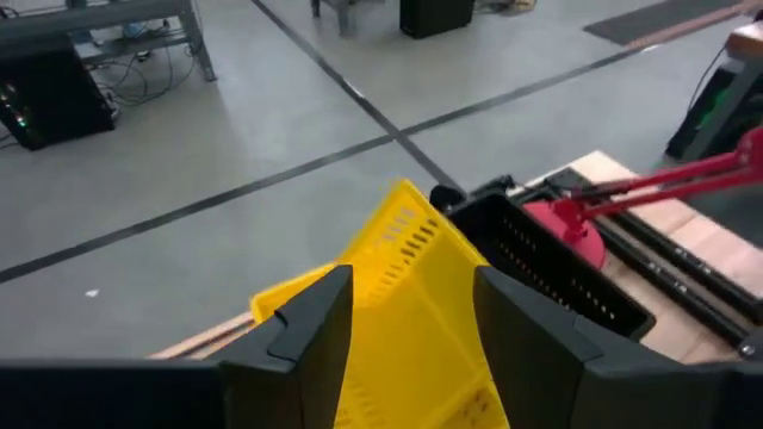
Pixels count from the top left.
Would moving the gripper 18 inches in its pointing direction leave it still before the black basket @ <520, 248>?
No

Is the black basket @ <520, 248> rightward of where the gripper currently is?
Yes

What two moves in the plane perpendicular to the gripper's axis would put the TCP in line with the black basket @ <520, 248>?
Right 4.2 inches / down 3.2 inches

